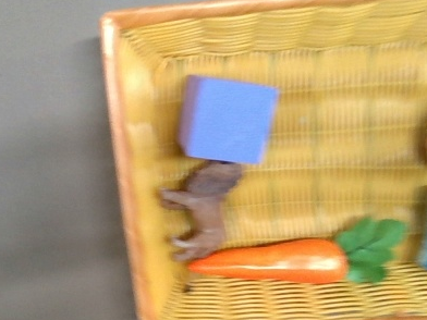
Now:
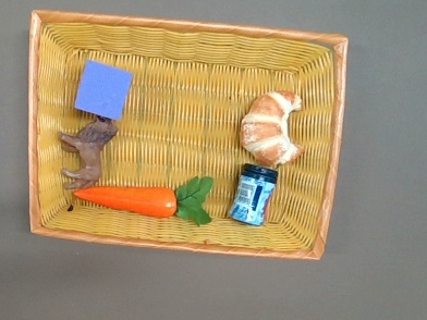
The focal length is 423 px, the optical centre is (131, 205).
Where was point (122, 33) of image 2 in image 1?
[246, 24]
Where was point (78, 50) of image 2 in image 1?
[169, 59]
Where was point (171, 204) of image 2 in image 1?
[337, 264]
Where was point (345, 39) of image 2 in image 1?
out of view
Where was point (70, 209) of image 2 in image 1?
[186, 289]
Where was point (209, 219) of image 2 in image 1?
[386, 271]
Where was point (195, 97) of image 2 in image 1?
[351, 99]
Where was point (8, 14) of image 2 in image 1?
[51, 21]
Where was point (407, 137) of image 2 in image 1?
out of view
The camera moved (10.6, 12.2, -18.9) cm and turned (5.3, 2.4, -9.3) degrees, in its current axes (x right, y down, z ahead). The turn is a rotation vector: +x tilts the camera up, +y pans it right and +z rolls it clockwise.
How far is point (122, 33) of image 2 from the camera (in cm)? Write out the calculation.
Match in image 1: (246, 24)
Lens distortion: small
Without the rotation = (246, 24) rotated by (-5.3, -2.4, 9.3) degrees = (247, 89)
Shift in x = 247 - 122 = 125 px
Pixels from centre = 247 - 131 = 116 px
Depth = (focal length * move right - pixels from centre * move ahead) / shift = (423 * 10.6 - 116 * (-18.9)) / 125 = (4483.8 - (-2192.4)) / 125 = 6676.2 / 125 = 53.4 cm
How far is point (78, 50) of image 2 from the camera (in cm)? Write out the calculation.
Match in image 1: (169, 59)
Lens distortion: small
Without the rotation = (169, 59) rotated by (-5.3, -2.4, 9.3) degrees = (170, 108)
Shift in x = 170 - 78 = 92 px
Pixels from centre = 170 - 131 = 39 px
Depth = (focal length * move right - pixels from centre * move ahead) / shift = (423 * 10.6 - 39 * (-18.9)) / 92 = (4483.8 - (-737.1)) / 92 = 5220.9 / 92 = 56.7 cm
